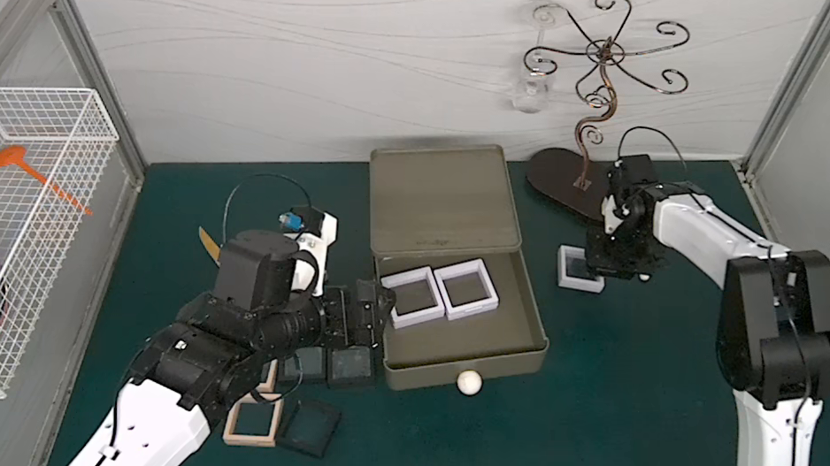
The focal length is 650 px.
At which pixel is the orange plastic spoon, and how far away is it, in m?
(11, 156), 0.799 m
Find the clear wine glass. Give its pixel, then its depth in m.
(541, 17), 0.974 m
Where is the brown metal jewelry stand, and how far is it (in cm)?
(578, 182), 118.7 cm
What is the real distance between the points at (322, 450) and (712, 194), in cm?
83.5
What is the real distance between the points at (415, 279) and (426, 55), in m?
0.424
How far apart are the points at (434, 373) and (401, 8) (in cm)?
56.0
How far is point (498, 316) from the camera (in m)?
0.865
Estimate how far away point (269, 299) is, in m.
0.573
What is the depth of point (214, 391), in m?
0.504
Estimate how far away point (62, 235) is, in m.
0.709
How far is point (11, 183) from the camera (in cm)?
77.7
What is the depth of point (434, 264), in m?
0.878
